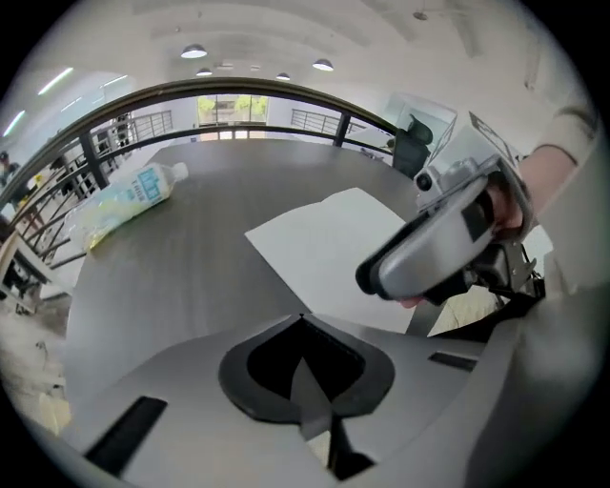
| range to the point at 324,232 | 23.3 centimetres |
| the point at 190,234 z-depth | 17.5 centimetres |
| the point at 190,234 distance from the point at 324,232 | 20.5 centimetres |
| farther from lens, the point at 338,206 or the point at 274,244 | The point at 338,206 |
